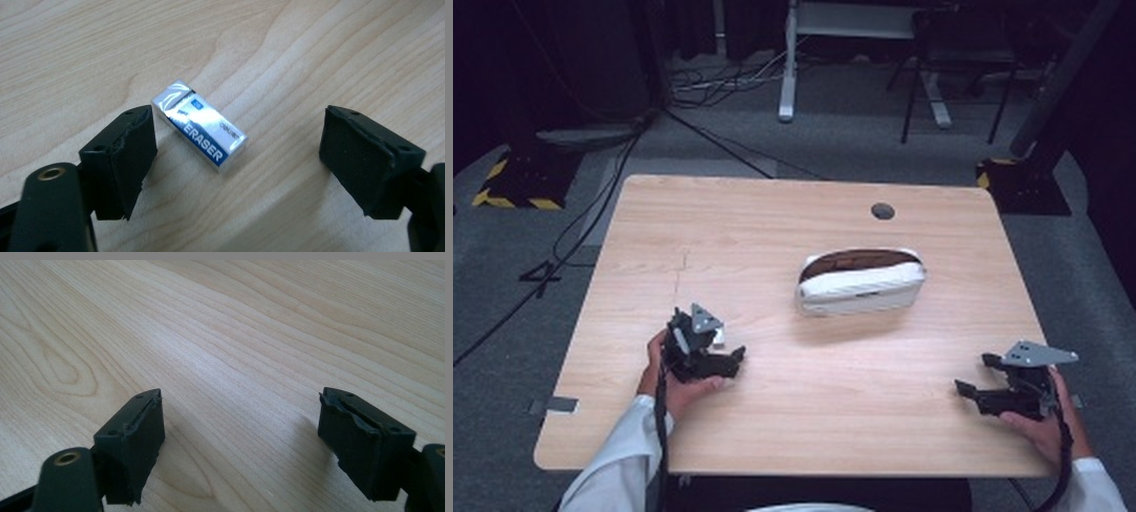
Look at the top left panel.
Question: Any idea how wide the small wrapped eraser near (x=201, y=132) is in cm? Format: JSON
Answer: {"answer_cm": 1.7}

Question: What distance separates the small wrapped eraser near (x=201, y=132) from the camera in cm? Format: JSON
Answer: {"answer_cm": 9.3}

